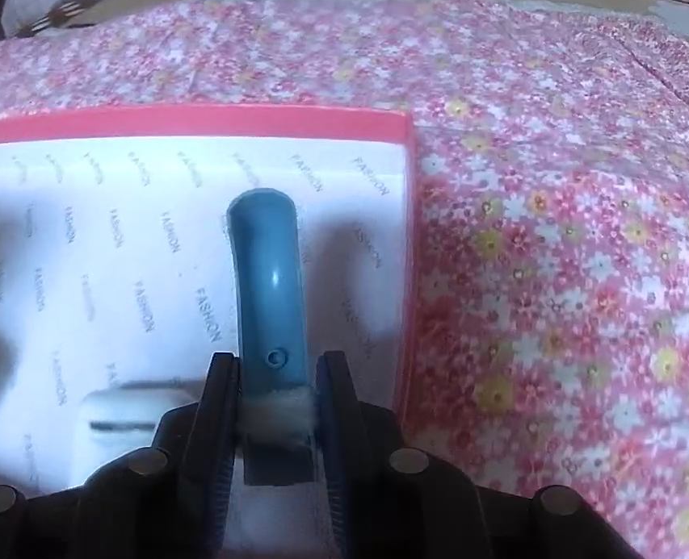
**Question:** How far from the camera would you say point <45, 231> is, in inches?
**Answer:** 7.8 inches

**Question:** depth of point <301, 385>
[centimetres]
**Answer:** 11.7 centimetres

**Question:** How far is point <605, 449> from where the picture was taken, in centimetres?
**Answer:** 14.1 centimetres

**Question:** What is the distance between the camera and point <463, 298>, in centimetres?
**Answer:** 17.5 centimetres

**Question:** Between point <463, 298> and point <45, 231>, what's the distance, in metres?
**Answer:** 0.183 metres

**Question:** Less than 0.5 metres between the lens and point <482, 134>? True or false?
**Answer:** True

